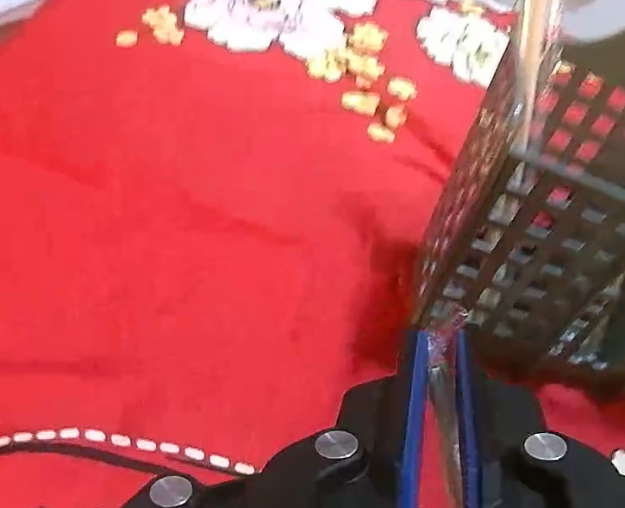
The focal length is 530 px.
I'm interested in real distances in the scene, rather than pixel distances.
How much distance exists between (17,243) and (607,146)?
261 millimetres

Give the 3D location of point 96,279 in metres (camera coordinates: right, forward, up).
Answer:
(-0.090, 0.209, -0.011)

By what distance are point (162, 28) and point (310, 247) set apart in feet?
0.71

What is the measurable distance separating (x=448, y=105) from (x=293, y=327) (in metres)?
0.23

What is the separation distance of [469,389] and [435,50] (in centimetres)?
37.2

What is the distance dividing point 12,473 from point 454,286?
0.18 meters

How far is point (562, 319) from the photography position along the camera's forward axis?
0.20m

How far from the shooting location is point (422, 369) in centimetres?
10.3

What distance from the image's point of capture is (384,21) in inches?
16.19

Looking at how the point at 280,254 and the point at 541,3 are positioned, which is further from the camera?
the point at 280,254

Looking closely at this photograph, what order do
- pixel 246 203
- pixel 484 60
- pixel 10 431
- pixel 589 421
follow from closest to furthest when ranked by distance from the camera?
pixel 10 431 < pixel 589 421 < pixel 246 203 < pixel 484 60

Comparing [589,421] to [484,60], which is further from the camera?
[484,60]

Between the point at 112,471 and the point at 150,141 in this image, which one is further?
the point at 150,141

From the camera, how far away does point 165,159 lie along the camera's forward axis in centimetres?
26.3

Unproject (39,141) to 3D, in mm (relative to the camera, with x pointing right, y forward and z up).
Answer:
(-147, 250, 55)

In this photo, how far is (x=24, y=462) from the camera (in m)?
0.15

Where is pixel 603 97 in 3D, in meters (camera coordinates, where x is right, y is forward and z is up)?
(0.121, 0.194, 0.066)

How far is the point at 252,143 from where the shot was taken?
0.942 ft

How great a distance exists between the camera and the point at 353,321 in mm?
223

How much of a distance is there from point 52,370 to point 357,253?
0.479 feet

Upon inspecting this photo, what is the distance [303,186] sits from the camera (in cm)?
27.1

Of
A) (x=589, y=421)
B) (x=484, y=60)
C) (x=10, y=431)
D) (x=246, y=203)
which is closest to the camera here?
(x=10, y=431)

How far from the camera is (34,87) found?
0.910 feet
